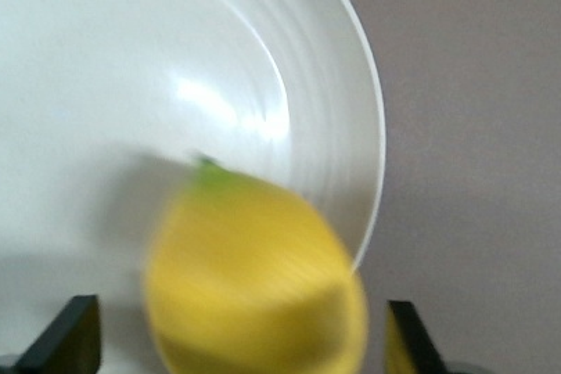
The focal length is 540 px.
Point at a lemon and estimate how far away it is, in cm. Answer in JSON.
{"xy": [252, 287], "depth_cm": 14.0}
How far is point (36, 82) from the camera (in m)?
0.17
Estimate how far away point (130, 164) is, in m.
0.19
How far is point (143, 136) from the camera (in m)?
0.19
